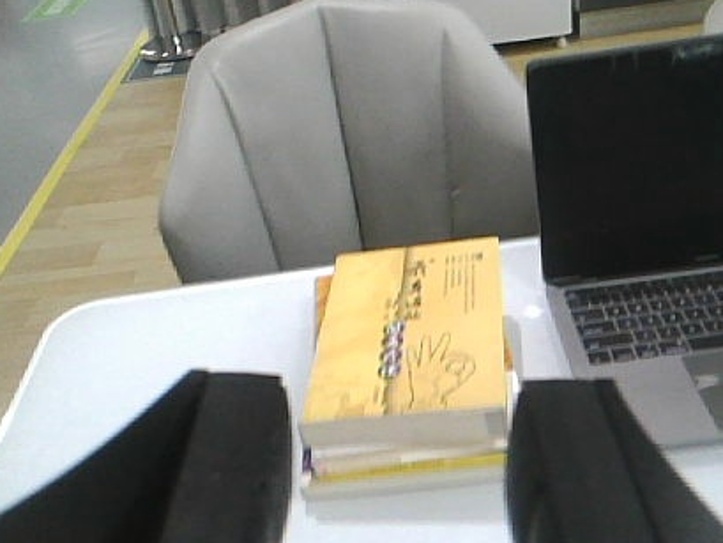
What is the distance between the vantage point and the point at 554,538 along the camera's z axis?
3.36 inches

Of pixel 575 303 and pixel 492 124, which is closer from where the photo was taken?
pixel 575 303

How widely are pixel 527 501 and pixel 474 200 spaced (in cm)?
101.6

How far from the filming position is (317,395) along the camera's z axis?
625 millimetres

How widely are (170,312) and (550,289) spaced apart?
362 millimetres

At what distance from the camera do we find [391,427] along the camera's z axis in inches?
23.66

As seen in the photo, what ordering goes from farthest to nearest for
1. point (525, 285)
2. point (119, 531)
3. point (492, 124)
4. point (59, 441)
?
1. point (492, 124)
2. point (525, 285)
3. point (59, 441)
4. point (119, 531)

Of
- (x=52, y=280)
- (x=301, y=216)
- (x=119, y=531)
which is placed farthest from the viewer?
(x=52, y=280)

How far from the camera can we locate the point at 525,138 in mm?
1015

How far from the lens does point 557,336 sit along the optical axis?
733 millimetres

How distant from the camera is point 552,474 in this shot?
0.302 feet

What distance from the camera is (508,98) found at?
102.8 centimetres

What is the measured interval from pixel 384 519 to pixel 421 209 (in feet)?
1.959

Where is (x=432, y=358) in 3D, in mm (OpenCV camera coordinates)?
(52, 63, 634)

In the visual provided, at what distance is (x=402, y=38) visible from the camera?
3.471 ft

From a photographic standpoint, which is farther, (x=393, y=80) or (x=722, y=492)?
(x=393, y=80)

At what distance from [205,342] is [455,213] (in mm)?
452

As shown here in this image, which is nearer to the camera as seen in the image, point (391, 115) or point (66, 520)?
point (66, 520)

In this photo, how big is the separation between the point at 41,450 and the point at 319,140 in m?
0.532

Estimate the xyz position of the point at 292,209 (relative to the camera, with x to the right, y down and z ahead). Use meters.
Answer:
(-0.088, -0.079, 1.113)

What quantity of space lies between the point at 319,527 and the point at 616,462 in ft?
1.780

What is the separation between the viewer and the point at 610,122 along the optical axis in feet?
2.339

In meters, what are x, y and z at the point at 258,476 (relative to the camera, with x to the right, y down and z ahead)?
(-0.011, 0.022, 0.095)
